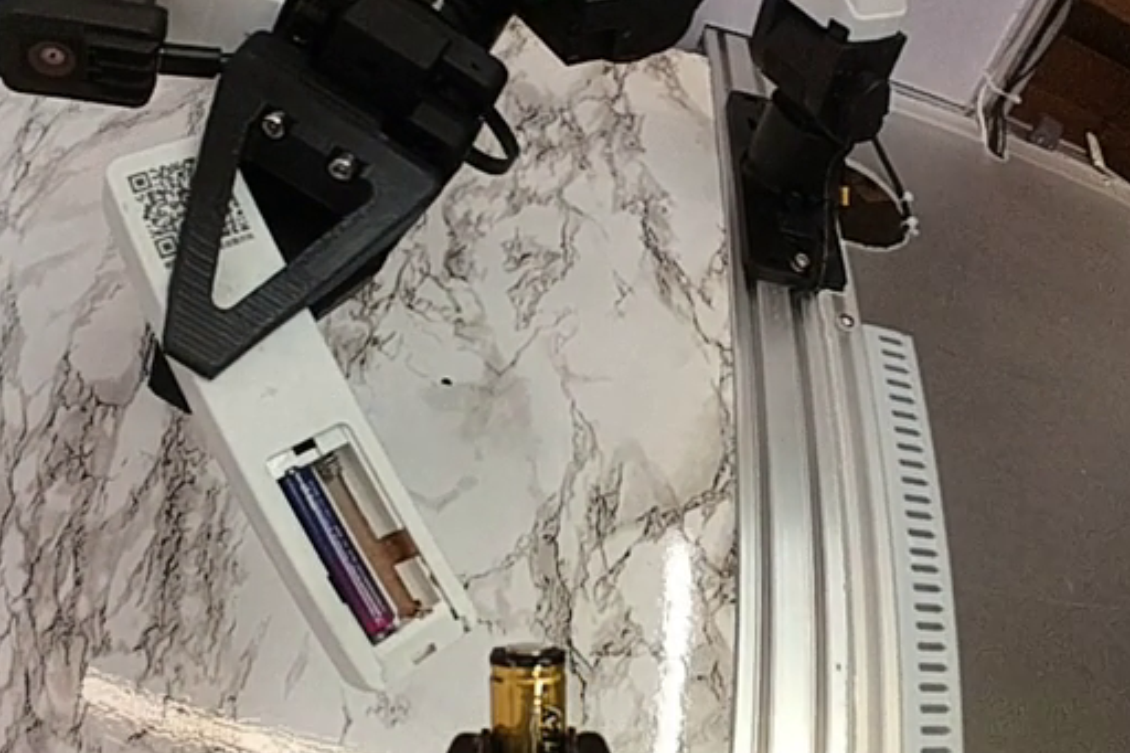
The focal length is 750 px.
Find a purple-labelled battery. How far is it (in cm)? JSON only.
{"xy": [354, 581], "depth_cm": 16.9}
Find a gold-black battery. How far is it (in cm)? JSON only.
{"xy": [530, 672], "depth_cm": 8.9}
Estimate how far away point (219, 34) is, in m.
0.191
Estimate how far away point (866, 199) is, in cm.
50.2
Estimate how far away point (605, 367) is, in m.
0.392
